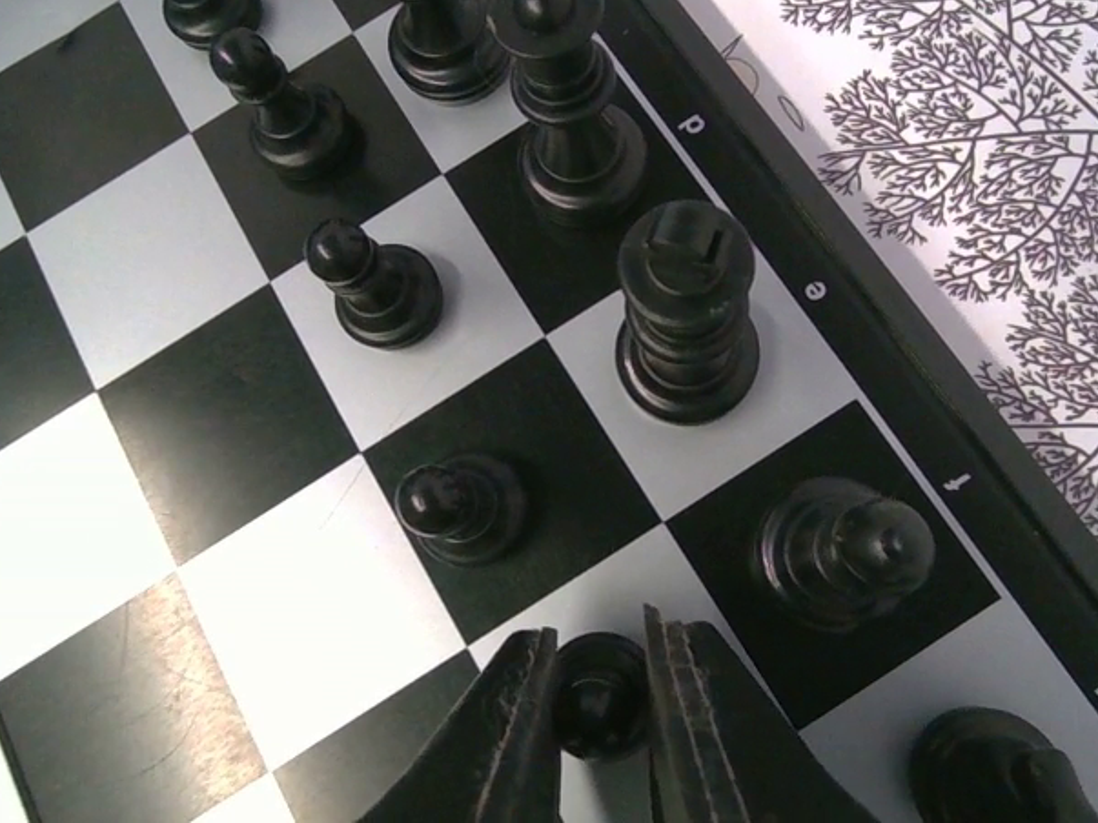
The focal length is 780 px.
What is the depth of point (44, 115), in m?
0.132
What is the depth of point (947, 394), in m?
0.106
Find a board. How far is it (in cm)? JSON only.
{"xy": [46, 496], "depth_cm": 11.7}
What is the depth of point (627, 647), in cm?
9.9
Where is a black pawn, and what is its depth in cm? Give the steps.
Location: (599, 689)
Edge pixels: (600, 632), (600, 760)
Size in pixels = 760 - 632 = 128 px
True size ≈ 1.5 cm
Depth = focal length · true size / size in pixels = 780 · 1.5 / 128 = 9.1 cm
